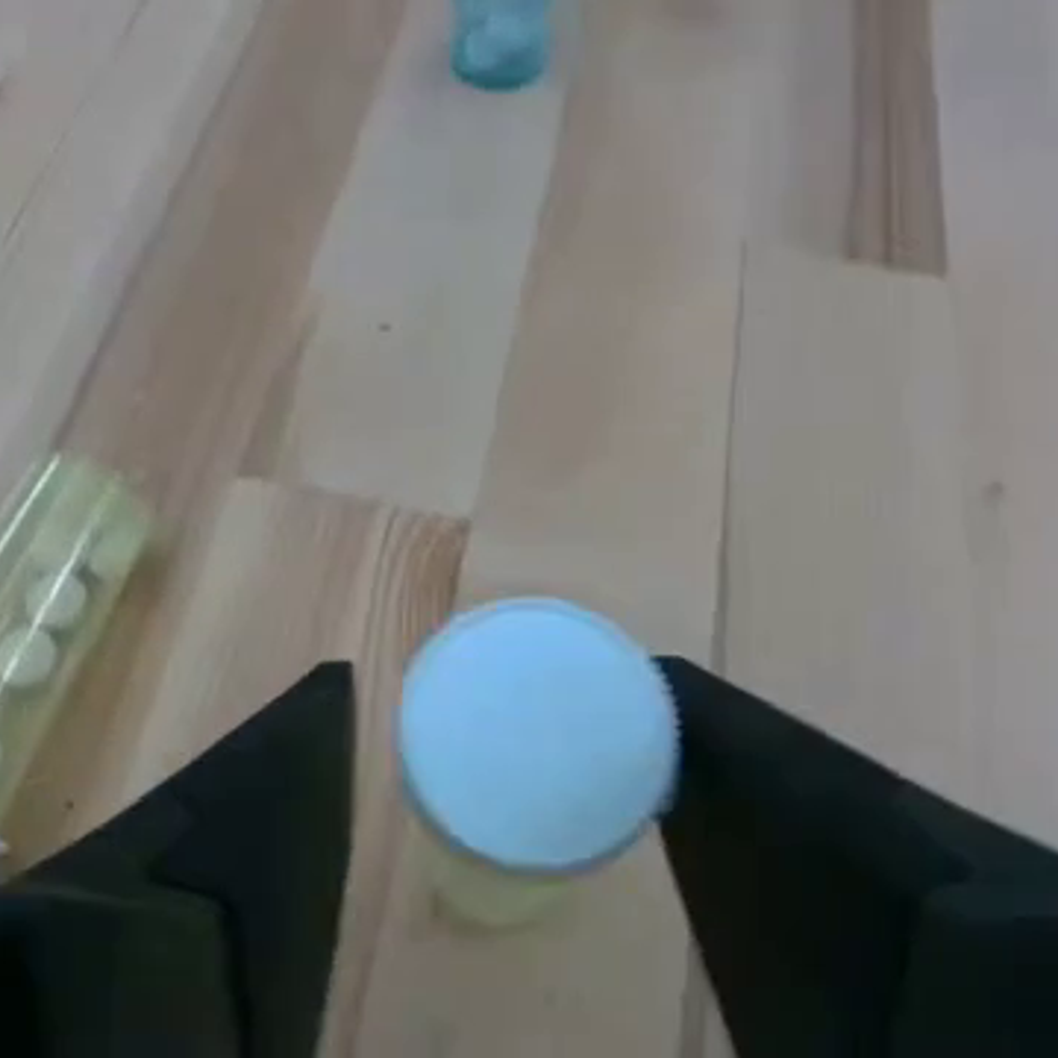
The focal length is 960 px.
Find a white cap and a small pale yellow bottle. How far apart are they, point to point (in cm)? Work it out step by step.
White cap: pixel (653, 739), depth ≈ 8.6 cm
Small pale yellow bottle: pixel (536, 747), depth ≈ 8.5 cm
Gap in the image plane ≈ 1.1 cm
Depth gap = 8.6 - 8.5 = 0.1 cm
Straight-line distance = sqrt(gap in the image plane^2 + depth gap^2) = sqrt(1.1^2 + 0.1^2) = 1.1 cm
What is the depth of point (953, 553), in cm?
16.7
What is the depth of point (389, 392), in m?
0.182
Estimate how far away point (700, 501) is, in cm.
17.2
